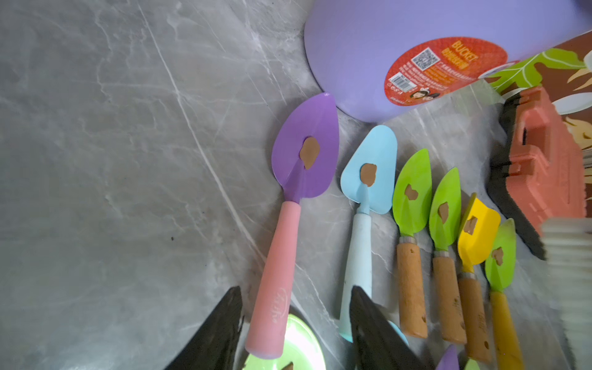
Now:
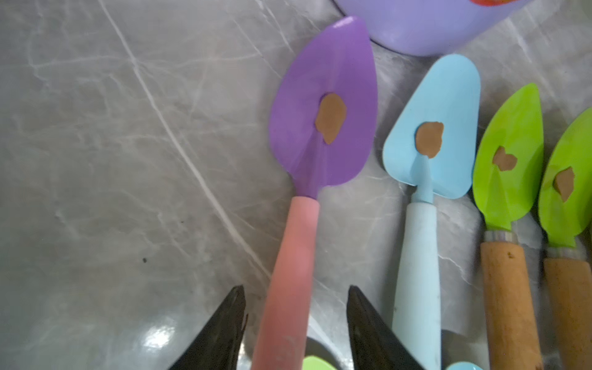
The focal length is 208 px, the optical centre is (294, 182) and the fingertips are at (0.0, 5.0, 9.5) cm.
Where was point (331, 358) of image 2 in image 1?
[301, 319]
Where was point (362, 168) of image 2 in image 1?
[327, 188]
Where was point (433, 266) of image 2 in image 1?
[368, 254]
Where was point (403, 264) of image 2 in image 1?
[351, 253]
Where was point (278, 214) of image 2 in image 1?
[271, 213]
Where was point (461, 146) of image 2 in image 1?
[386, 181]
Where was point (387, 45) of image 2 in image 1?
[345, 111]
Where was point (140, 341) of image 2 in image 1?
[163, 301]
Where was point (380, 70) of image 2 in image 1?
[340, 126]
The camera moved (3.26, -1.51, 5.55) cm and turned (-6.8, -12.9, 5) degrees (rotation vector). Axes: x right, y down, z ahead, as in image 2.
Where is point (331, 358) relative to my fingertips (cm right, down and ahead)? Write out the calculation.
Same point in image 1: (301, 319)
Lens distortion: small
With the camera's turn undone = (301, 319) rotated by (6.8, 12.9, -5) degrees = (358, 287)
Shift in y = 287 - 358 = -71 px
Pixels from centre = 287 - 182 = 105 px
Depth = (focal length × move down - pixels from centre × move ahead) / shift = (208 × (-1.51) - 105 × 5.55) / (-71) = (-314.08 - 582.75) / (-71) = -896.83 / (-71) = 12.6 cm
Right of the camera ≈ 2.3 cm
Down from the camera ≈ 10.0 cm
From the fingertips = (right, down, depth) - fingertips = (2.3, 10.0, 12.6) - (0.0, 5.0, 9.5) = (2.3, 5.0, 3.1) cm
Between the fingers? no
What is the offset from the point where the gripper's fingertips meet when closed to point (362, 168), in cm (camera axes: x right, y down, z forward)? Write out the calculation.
Same point in image 1: (327, 188)
Lens distortion: small
With the camera's turn undone = (327, 188) rotated by (6.8, 12.9, -5) degrees = (377, 158)
Shift in x = 377 - 362 = 15 px
Pixels from centre = 377 - 294 = 83 px
Depth = (focal length × move right - pixels from centre × move ahead) / shift = (208 × 3.26 - 83 × 5.55) / 15 = (678.08 - 460.65) / 15 = 217.43 / 15 = 14.5 cm
Right of the camera = (x - centre x) × depth / focal length = (362 - 294) × 14.5 / 208 = 4.7 cm
Down from the camera = (y - centre y) × depth / focal length = (168 - 182) × 14.5 / 208 = -1.0 cm
From the fingertips = (right, down, depth) - fingertips = (4.7, -1.0, 14.5) - (0.0, 5.0, 9.5) = (4.7, -6.0, 5.0) cm
Between the fingers? no
